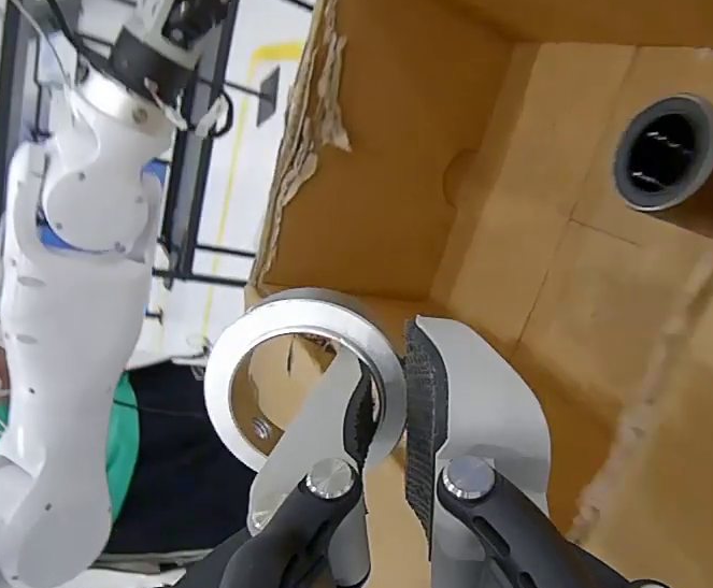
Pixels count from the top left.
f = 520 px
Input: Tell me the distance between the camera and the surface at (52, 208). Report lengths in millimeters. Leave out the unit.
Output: 425
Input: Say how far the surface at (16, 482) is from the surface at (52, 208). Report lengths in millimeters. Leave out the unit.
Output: 235
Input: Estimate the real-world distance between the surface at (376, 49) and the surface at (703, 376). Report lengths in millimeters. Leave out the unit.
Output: 311
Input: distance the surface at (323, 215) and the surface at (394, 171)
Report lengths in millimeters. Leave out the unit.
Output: 63
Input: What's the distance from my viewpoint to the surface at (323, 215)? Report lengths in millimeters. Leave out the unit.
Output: 379
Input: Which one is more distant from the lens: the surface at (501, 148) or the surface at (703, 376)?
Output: surface at (501, 148)
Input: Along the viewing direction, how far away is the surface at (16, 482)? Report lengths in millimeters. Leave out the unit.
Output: 468
